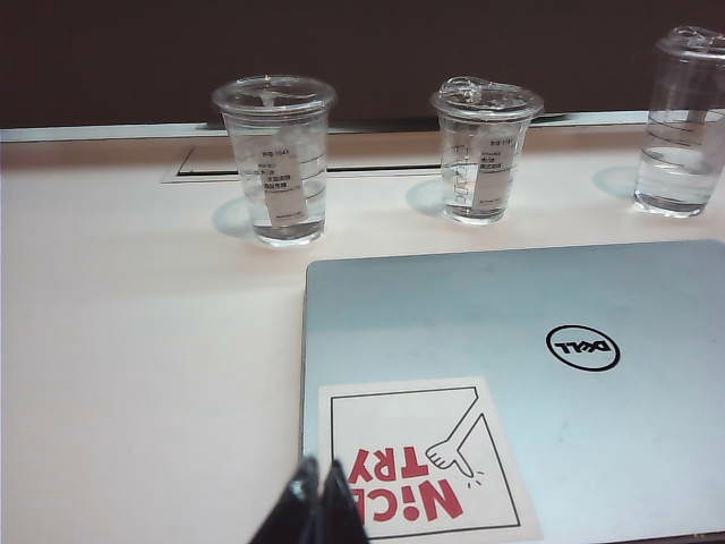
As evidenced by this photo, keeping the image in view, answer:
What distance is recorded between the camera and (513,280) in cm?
36.1

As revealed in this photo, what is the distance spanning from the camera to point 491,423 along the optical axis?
256mm

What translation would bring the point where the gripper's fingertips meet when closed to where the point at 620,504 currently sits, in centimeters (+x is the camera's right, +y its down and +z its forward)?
(11.5, 6.1, 12.5)

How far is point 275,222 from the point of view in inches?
16.88

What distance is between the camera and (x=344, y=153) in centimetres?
63.7

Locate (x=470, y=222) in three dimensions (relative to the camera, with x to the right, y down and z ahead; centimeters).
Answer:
(9.2, -4.7, 47.7)

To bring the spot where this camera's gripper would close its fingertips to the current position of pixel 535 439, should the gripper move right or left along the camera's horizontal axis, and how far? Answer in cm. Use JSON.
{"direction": "right", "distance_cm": 8.8}

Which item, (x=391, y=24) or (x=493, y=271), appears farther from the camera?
(x=391, y=24)

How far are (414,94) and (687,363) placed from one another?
487 millimetres

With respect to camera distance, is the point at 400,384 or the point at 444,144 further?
the point at 444,144

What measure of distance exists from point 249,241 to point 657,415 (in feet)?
1.083

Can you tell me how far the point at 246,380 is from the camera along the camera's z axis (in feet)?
1.013

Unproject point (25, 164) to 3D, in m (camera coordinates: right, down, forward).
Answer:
(-0.409, -0.128, 0.609)

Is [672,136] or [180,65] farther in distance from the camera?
[180,65]

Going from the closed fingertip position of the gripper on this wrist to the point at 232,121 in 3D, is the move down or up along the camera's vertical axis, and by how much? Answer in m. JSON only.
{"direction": "up", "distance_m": 0.151}

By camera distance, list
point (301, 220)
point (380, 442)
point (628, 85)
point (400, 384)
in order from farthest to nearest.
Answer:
point (628, 85) → point (301, 220) → point (400, 384) → point (380, 442)

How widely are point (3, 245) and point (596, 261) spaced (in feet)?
1.612

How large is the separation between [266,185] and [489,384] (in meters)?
0.235

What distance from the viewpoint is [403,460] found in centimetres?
23.8

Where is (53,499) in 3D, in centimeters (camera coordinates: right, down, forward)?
(-15.0, 10.7, 24.3)

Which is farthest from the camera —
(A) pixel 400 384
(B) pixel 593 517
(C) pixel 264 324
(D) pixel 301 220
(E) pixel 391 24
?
(E) pixel 391 24

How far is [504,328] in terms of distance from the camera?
318 millimetres

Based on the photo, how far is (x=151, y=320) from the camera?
0.358 m

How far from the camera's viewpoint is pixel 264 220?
0.432m

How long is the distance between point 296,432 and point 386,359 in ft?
0.209

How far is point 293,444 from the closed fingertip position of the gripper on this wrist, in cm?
18.3

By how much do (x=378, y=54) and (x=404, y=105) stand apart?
0.235ft
